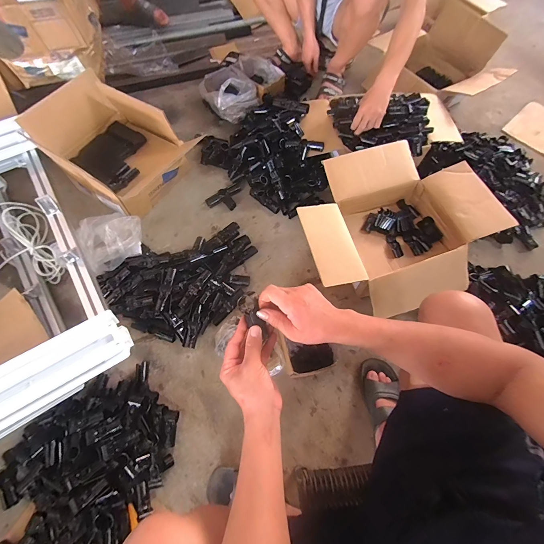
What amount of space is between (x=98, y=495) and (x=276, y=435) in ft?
1.805

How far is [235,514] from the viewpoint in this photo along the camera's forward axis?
343mm

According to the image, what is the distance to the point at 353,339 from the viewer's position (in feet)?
1.400

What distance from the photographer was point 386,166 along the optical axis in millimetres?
900

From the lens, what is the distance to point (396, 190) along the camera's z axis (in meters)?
0.934

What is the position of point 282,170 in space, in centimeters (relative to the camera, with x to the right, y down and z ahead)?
(3.6, -34.6, 95.9)

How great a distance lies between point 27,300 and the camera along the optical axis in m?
0.787

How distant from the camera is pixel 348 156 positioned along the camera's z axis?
855 millimetres

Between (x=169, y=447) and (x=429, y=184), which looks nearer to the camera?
(x=169, y=447)

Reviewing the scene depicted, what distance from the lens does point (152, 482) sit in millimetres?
679

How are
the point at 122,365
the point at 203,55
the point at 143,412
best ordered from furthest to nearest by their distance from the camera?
the point at 203,55 → the point at 122,365 → the point at 143,412

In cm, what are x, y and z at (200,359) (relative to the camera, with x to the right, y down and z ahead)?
(-20.4, 25.0, 80.0)

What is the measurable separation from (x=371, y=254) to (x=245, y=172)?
0.533m

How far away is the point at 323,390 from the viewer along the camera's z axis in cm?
78.3

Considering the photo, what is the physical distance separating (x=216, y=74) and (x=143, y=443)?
4.542ft

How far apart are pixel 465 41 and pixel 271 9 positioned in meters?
0.825

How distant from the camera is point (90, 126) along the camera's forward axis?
39.07 inches

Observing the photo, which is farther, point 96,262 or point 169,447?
point 96,262

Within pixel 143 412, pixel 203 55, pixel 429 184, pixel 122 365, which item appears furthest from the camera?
pixel 203 55

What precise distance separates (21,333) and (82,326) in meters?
0.289

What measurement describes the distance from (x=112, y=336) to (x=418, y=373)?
2.003 ft

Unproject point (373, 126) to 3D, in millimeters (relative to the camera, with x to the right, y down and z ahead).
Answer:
(319, -460, 885)

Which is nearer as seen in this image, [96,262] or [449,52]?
[96,262]
